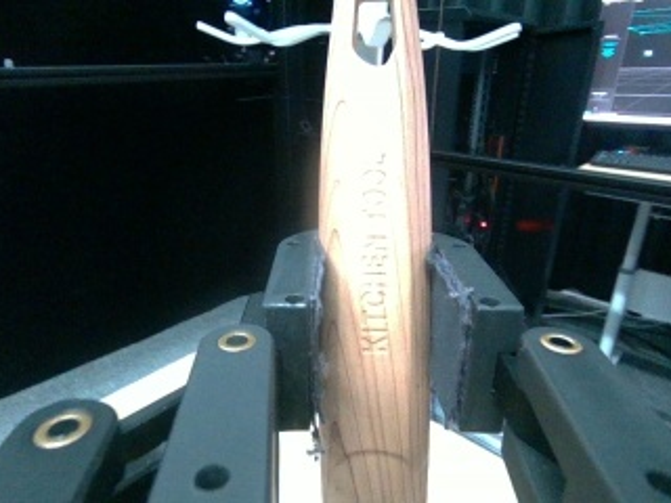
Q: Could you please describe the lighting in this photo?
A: Bright foreground, dark background
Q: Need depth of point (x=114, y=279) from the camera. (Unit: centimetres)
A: 134 centimetres
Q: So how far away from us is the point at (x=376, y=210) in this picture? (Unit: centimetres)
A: 9 centimetres
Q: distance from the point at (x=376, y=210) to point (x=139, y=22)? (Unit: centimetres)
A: 137 centimetres
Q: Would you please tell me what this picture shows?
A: A dark two-jawed gripper is holding a wooden kitchen tool upright near a white rack with hooks, with dark equipment and part of a screen in the background.
